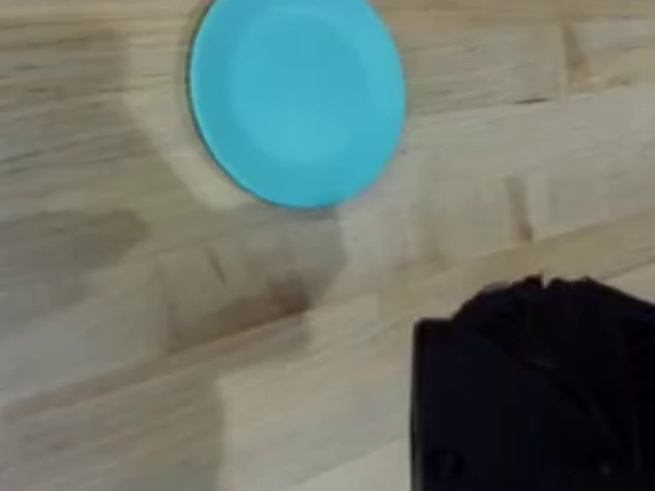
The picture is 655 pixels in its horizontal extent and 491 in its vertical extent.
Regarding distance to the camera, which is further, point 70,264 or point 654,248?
point 654,248

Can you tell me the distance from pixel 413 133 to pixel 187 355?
0.17 metres

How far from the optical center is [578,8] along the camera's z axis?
41.6 cm

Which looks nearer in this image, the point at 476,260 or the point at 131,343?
the point at 131,343

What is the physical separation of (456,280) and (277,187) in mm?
133

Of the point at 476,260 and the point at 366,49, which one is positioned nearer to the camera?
the point at 366,49

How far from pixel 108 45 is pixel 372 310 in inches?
7.27

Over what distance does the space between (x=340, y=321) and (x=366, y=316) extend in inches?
0.67

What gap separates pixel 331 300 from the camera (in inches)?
13.76

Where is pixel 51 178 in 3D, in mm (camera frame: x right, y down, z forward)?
(-112, -28, 281)

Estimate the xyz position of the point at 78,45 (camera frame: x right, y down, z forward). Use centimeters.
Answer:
(-10.2, -8.2, 28.1)

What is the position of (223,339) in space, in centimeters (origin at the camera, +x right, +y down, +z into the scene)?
(-5.0, 4.5, 32.3)

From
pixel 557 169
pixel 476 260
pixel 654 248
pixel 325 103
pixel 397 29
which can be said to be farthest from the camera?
pixel 654 248

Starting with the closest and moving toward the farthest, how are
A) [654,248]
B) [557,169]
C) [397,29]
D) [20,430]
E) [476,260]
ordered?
[20,430] → [397,29] → [476,260] → [557,169] → [654,248]

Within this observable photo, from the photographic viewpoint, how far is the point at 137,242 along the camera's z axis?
29.9 centimetres

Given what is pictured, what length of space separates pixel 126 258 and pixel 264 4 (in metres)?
0.13

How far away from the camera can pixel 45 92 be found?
27.7 centimetres

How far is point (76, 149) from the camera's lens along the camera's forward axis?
11.19 inches

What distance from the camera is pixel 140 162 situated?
0.974ft

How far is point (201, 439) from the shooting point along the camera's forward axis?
32.3 cm

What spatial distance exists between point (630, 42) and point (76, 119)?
0.37 m

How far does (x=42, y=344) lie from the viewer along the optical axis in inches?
11.24

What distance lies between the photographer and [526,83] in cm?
40.1
